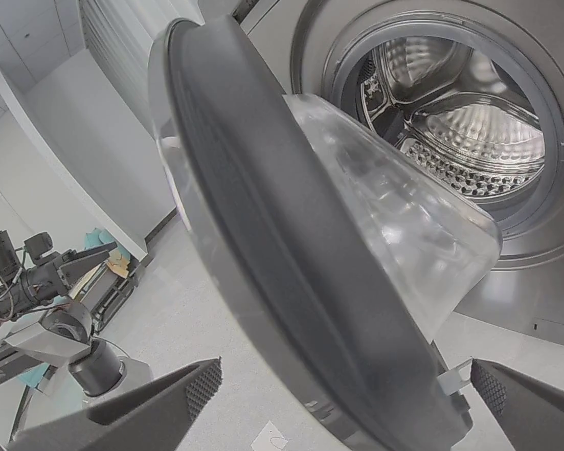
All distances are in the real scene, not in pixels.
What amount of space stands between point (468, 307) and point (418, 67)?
0.553m

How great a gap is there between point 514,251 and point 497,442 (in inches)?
14.55

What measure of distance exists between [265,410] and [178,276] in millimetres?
1424

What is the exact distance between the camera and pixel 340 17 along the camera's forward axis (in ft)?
0.832

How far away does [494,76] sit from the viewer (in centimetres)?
37.1

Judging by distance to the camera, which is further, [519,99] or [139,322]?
[139,322]

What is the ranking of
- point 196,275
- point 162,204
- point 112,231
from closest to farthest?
1. point 196,275
2. point 112,231
3. point 162,204

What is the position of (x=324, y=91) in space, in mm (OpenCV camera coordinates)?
(57, -196, 362)

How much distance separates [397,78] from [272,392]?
92.7 centimetres

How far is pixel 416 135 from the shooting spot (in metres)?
0.593

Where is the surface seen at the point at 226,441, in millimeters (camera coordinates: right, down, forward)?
(-197, 645, 679)

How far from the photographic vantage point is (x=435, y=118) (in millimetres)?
537

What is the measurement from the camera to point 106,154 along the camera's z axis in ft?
9.269

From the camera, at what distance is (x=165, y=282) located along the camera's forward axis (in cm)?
201.0

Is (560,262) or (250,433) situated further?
(250,433)

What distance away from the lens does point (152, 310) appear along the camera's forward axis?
1.801 metres

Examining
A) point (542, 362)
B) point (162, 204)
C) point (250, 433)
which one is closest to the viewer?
point (542, 362)

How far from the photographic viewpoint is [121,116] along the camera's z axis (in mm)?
2865

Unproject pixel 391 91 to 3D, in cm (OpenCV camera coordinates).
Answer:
(26.3, -34.2, 58.7)

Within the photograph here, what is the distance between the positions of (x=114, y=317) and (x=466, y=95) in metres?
2.906

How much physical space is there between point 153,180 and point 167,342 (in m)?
2.391

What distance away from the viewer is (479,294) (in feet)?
1.347

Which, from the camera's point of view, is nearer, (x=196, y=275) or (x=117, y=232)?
(x=196, y=275)
